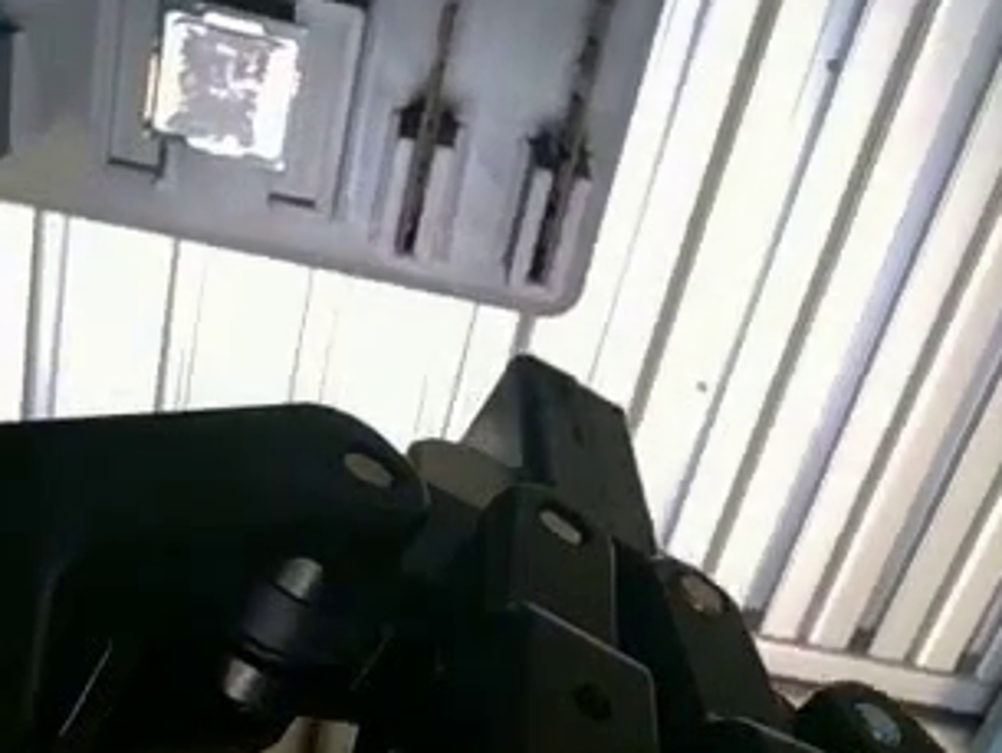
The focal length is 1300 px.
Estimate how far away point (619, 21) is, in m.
0.329
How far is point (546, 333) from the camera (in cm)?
38.4
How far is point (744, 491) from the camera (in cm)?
41.1
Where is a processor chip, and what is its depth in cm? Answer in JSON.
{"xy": [225, 83], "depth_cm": 32.8}
